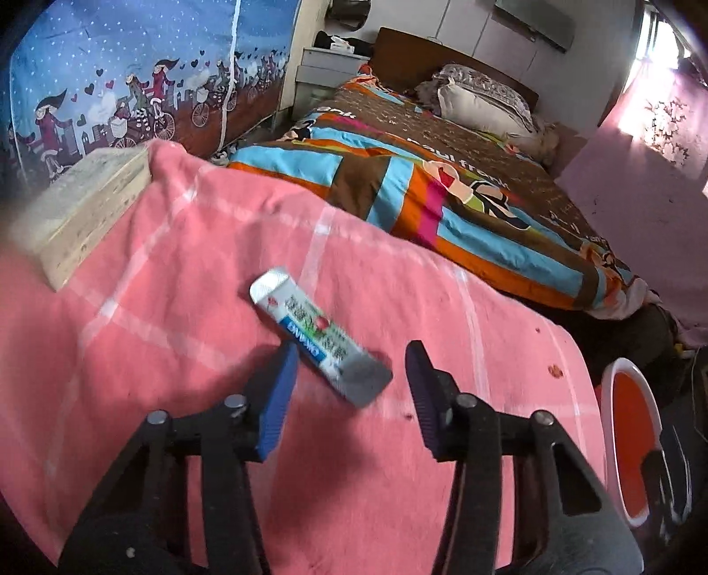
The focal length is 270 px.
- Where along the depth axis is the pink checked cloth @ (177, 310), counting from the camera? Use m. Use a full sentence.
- Looking through the camera, the pink checked cloth @ (177, 310) is about 0.116 metres away.
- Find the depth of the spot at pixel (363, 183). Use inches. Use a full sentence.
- From the viewpoint of this photo, the spot at pixel (363, 183) is 15.8 inches away.
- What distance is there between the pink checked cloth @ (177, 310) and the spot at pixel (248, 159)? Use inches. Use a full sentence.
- A string stretched from the pink checked cloth @ (177, 310) to the spot at pixel (248, 159) would measure 14.2 inches.
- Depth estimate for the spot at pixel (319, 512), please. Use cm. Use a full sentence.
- The spot at pixel (319, 512) appears at a camera distance of 7.8 centimetres.
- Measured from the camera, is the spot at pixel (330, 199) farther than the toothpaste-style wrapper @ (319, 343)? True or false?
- true
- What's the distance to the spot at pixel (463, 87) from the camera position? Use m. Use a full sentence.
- The spot at pixel (463, 87) appears at a camera distance of 1.321 metres.
